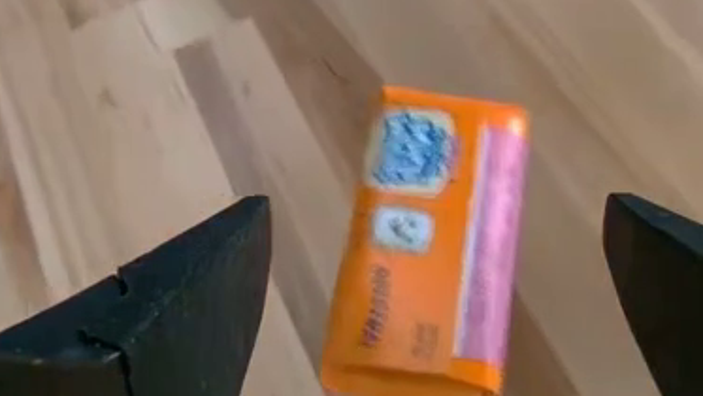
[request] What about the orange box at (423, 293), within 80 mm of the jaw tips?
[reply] Yes.
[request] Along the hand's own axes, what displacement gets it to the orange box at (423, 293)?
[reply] Left by 2 mm, then down by 28 mm, then forward by 15 mm.
